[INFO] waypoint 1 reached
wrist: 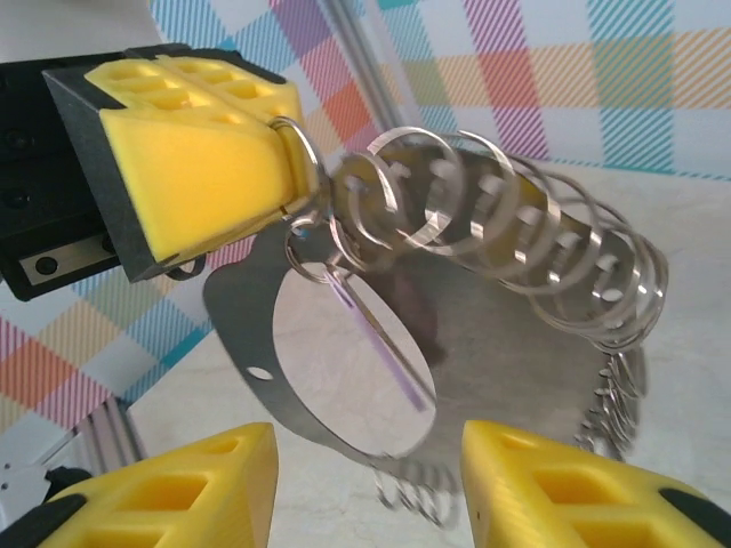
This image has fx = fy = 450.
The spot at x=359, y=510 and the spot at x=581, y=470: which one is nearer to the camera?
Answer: The spot at x=581, y=470.
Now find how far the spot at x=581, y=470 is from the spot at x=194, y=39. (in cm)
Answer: About 77.4 centimeters.
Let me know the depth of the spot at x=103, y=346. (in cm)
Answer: About 72.1 centimeters.
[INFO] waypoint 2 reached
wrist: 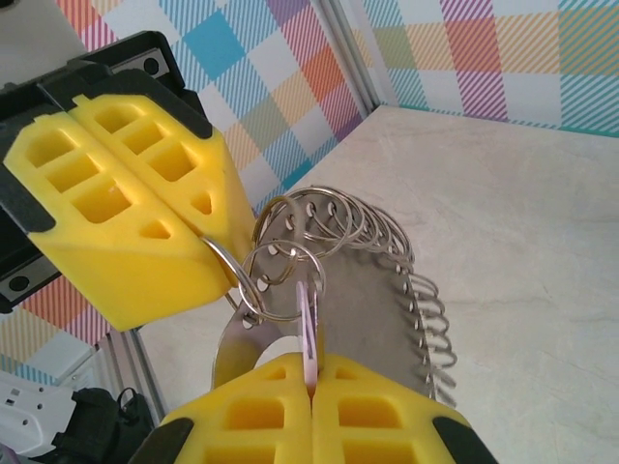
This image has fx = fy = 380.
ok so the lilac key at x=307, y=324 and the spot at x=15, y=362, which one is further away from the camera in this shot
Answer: The spot at x=15, y=362.
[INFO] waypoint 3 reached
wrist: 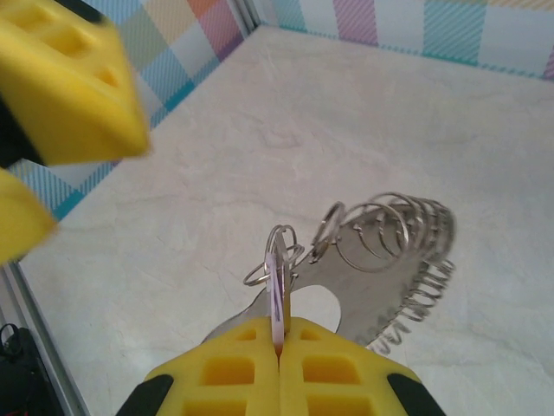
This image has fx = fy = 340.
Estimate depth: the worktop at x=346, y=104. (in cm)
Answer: About 54.8 centimeters.
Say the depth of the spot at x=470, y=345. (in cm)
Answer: About 32.5 centimeters.
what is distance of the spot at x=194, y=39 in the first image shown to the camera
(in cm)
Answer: About 67.5 centimeters.
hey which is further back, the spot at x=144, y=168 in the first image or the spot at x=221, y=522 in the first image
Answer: The spot at x=144, y=168 in the first image.
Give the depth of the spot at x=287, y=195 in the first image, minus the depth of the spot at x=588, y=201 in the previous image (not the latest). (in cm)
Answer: -37.0 centimeters.
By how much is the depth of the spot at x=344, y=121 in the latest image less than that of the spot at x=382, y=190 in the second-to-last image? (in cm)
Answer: 13.3 centimeters.
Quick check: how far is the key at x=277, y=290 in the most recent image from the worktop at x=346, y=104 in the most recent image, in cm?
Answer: About 51.5 centimeters.
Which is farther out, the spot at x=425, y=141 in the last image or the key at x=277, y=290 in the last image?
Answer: The spot at x=425, y=141 in the last image.
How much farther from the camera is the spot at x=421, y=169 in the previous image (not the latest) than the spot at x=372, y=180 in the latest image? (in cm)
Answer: 19.5 centimeters.
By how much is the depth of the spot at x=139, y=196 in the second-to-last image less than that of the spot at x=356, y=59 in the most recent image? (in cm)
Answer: 51.2 centimeters.
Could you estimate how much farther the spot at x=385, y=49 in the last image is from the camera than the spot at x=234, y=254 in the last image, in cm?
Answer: About 11.2 centimeters.
